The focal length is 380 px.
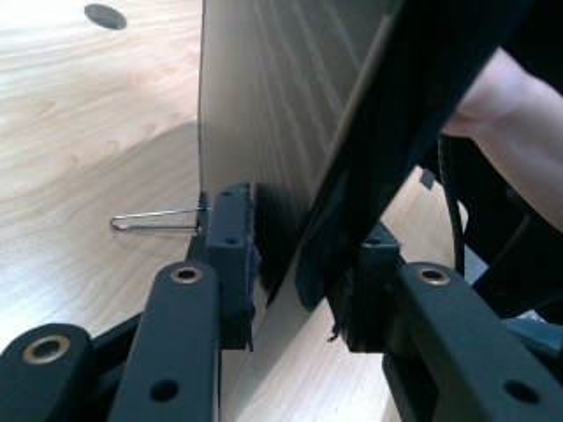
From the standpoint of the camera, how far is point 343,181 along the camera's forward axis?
0.218 ft

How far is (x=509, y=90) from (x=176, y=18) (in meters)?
0.42

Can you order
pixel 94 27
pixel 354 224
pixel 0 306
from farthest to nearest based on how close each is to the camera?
pixel 94 27, pixel 0 306, pixel 354 224

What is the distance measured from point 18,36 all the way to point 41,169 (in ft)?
0.56

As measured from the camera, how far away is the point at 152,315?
2.42 inches

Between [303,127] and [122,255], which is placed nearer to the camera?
[303,127]

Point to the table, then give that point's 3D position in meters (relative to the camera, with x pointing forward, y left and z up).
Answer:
(6, 132), at (0.282, 0.218, 0.062)

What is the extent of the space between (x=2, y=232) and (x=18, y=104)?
0.13 meters

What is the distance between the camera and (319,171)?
69 mm

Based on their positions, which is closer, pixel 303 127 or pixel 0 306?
pixel 303 127

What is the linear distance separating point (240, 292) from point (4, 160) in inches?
10.99

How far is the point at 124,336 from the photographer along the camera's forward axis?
0.07 metres

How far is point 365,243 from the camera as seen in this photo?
77 mm

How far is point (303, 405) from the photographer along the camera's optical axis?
281 mm

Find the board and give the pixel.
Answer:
[270, 87]

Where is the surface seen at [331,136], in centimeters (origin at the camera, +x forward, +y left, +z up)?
(6.4, -0.8, 1.2)

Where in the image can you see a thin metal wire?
(155, 217)

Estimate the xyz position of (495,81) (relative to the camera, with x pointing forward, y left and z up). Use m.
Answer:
(0.265, -0.141, 0.086)

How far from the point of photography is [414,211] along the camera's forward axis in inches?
20.50

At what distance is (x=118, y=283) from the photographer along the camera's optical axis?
0.855 ft
